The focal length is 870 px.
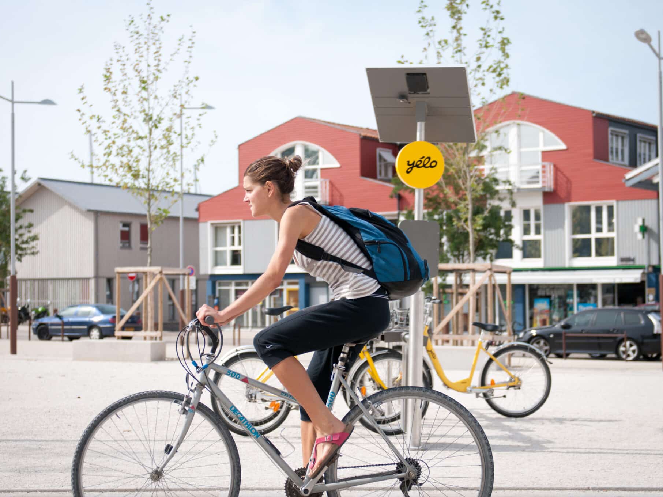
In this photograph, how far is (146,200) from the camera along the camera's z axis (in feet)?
66.0

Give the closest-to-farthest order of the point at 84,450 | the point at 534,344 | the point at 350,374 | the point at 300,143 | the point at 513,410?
the point at 84,450 → the point at 350,374 → the point at 513,410 → the point at 534,344 → the point at 300,143

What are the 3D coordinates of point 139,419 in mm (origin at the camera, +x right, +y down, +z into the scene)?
(-889, 792, 4002)

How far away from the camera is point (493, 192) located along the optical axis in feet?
90.6

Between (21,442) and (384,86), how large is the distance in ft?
13.1

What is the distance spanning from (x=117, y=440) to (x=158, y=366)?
440 inches

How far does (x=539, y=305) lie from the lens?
3678 cm

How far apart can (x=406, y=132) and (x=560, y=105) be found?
31298mm

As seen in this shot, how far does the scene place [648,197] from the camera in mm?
34261

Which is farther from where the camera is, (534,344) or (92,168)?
(534,344)

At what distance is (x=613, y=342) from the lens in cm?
2211

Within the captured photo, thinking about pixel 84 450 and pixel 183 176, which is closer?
pixel 84 450

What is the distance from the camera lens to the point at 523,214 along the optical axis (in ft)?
123

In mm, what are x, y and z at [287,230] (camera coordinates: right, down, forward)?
(-196, -79, 3877)

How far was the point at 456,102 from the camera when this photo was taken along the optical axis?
22.3 feet

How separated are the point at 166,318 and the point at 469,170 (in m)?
32.8

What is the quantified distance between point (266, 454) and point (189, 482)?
40 centimetres

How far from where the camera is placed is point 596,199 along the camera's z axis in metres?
35.8

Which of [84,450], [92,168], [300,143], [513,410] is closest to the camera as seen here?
[84,450]

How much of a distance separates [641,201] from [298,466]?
104 feet

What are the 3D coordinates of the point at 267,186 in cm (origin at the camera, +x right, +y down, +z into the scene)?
(-30, -29, 414)

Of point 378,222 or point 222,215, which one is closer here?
point 378,222

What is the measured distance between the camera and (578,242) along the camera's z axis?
36.1m
